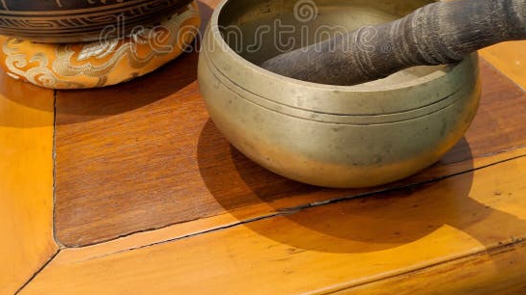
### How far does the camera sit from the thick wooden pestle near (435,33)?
39.4 cm.

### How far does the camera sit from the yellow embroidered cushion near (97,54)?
50.7 cm.

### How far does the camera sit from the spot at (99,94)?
52.2 cm.

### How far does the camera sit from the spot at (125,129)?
48.5 cm.

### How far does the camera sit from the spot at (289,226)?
41.3 cm.

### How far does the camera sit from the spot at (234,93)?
40.3 cm.

